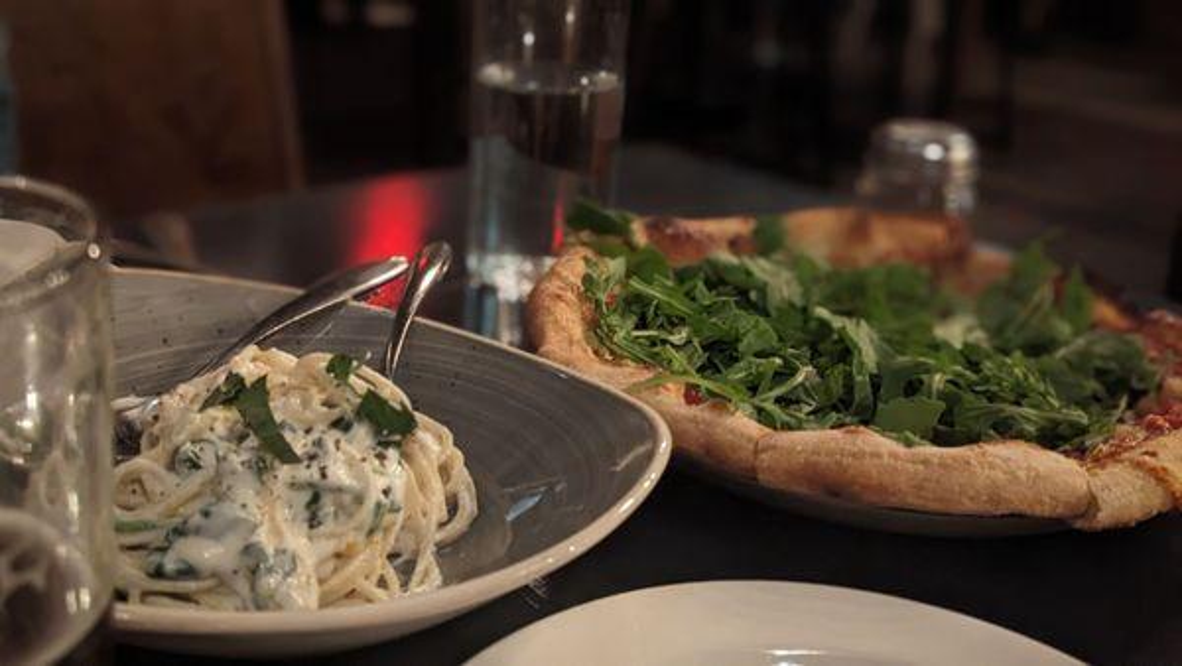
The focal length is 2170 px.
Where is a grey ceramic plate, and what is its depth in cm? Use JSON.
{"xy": [450, 377], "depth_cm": 86.6}
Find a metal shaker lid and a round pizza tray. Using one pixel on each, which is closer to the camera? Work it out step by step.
Metal shaker lid: pixel (922, 150), depth ~ 150.5 cm
Round pizza tray: pixel (871, 513), depth ~ 83.1 cm
Comparison: 83.1 < 150.5
Closer: round pizza tray
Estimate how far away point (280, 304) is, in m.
0.90
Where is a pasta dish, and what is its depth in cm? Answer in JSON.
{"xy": [288, 489], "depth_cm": 74.9}
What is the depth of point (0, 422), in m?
0.65
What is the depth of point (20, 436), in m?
0.65
